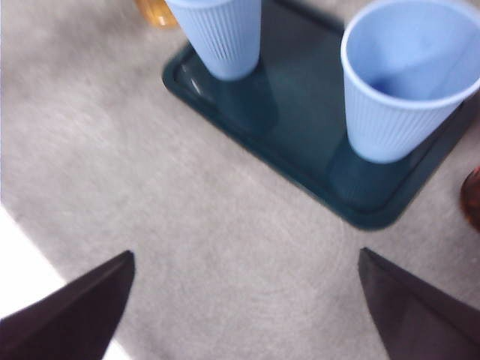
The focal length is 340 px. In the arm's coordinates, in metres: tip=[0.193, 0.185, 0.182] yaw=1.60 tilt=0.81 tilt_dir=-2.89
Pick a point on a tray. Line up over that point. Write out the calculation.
Tray: at (301, 142)
Where the gripper would land: (289, 297)
Error right in the picture ~ 0.017 m
Error up in the picture ~ 0.132 m
Picture right, in the arm's axes = (cos(yaw), sin(yaw)) = (cos(1.60), sin(1.60)) = (-0.029, 1.000)
Picture up, in the arm's axes = (-sin(yaw), cos(yaw)) = (-1.000, -0.029)
Move = error right * picture right + error up * picture up = 0.017 * (-0.029, 1.000) + 0.132 * (-1.000, -0.029) = (-0.132, 0.013) m
Goal = tip + move = (0.193, 0.185) + (-0.132, 0.013) = (0.061, 0.198) m
Length of the move = sqrt((-0.132)**2 + 0.013**2) = 0.133 m
Already lined up (within 0.02 m)? 0.133 >= 0.02, so no
